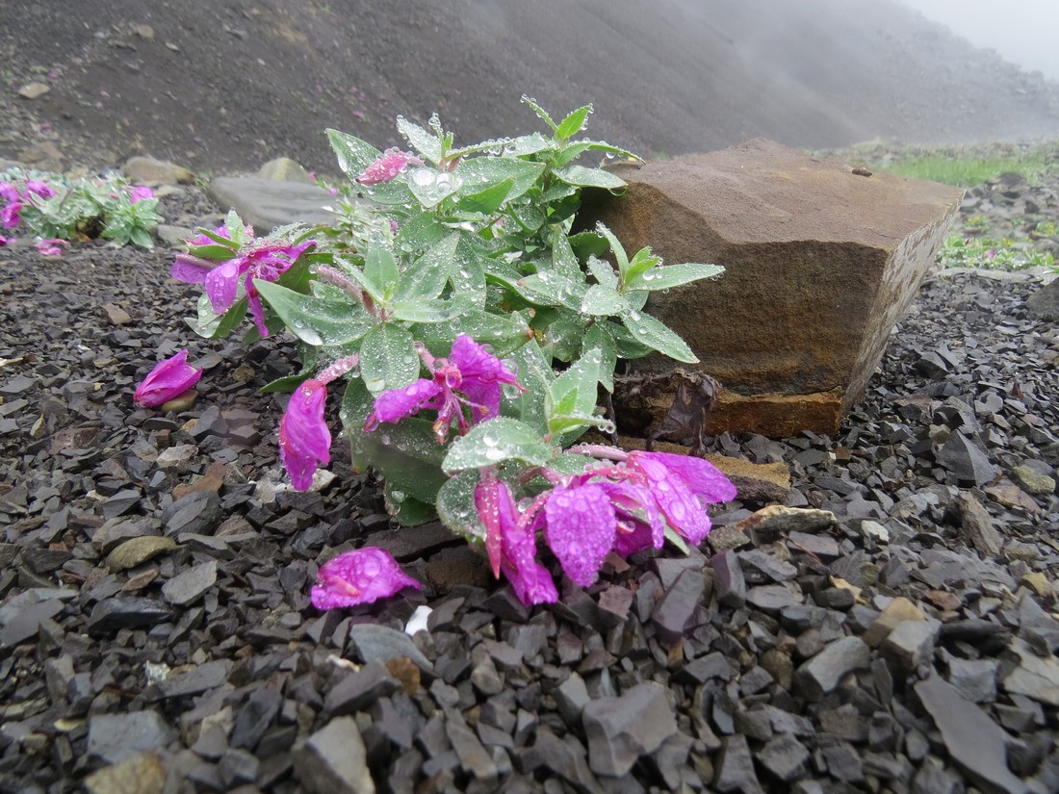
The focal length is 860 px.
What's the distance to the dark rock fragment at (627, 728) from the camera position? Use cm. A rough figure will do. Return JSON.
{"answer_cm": 18}

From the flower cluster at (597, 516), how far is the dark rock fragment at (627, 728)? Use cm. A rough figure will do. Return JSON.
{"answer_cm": 5}

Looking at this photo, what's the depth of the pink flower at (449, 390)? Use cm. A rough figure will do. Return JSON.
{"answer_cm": 22}

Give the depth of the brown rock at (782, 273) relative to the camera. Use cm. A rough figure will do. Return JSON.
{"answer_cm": 31}

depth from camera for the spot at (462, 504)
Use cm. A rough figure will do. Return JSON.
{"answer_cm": 21}

